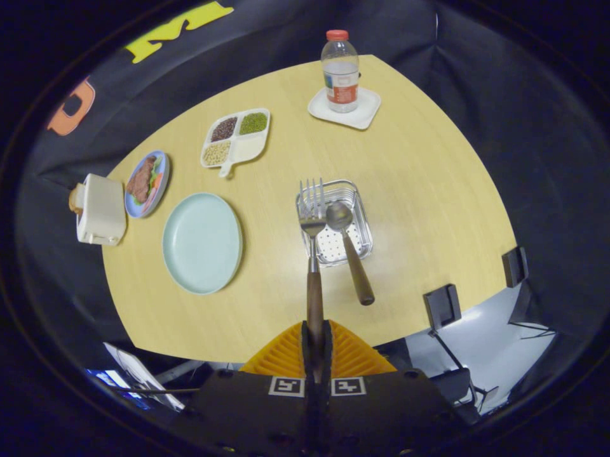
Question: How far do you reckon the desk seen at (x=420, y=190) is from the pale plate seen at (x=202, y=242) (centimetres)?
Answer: About 41.2cm.

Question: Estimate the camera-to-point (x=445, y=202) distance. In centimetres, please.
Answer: About 28.4cm.

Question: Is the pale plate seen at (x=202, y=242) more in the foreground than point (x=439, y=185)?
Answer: No.

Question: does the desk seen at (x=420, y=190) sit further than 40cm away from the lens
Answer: No.

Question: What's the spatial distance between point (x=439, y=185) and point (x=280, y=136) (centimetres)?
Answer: About 32.2cm.

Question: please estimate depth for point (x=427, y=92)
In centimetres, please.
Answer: About 45.3cm.

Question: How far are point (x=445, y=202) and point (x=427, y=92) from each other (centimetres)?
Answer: About 55.7cm.

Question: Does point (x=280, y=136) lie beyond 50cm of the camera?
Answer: No.

